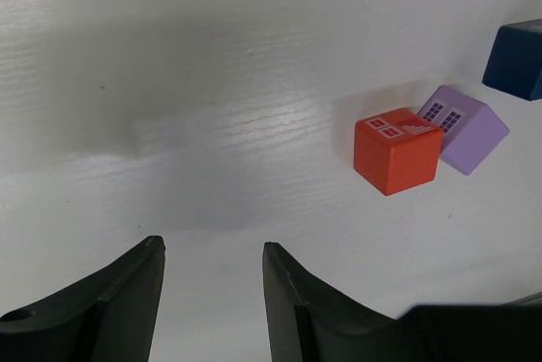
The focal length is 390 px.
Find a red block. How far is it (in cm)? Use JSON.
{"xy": [396, 149], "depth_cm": 17.8}
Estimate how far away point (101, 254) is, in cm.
19.6
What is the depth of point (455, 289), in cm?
32.6
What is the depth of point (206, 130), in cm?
17.6
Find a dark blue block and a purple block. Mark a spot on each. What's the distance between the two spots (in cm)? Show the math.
Dark blue block: at (517, 57), depth: about 18.7 cm
Purple block: at (463, 128), depth: about 18.5 cm
Difference across the image: about 4.5 cm
Depth difference = 18.7 - 18.5 = 0.2 cm
Total distance = sqrt(difference across the image^2 + depth difference^2) = sqrt(4.5^2 + 0.2^2) = 4.5 cm
